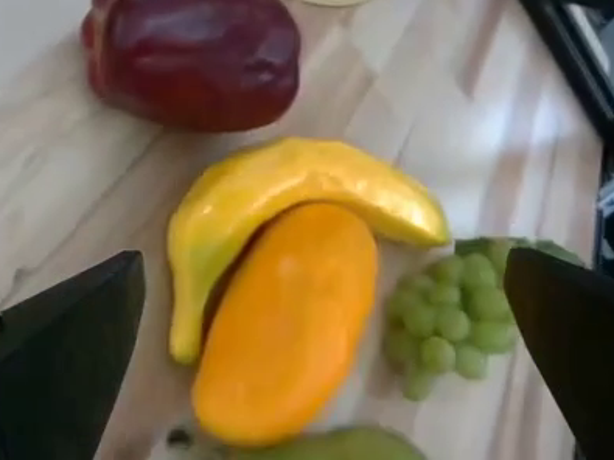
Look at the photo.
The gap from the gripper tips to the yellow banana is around 112 mm.
